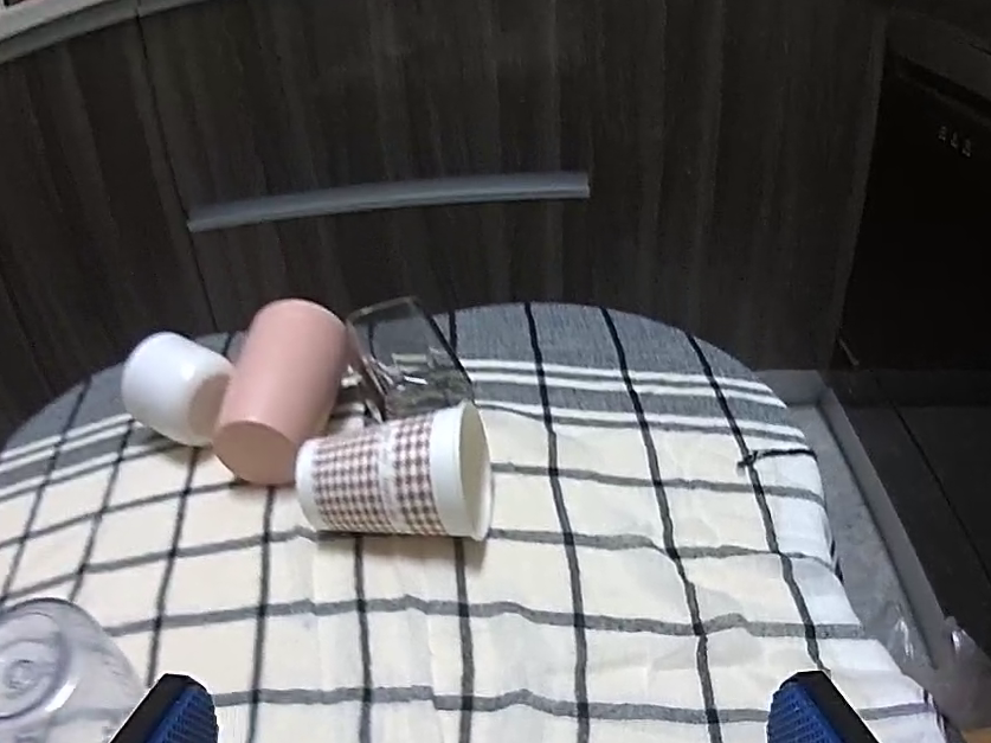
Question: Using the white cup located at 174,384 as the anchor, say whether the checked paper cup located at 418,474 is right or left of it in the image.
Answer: right

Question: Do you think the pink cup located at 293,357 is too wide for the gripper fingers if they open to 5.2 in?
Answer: no

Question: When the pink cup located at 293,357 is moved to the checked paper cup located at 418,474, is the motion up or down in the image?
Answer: down

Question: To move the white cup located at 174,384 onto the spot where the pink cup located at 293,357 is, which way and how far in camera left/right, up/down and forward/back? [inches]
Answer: right: 3.2 in, up: 0.5 in, back: 0.1 in

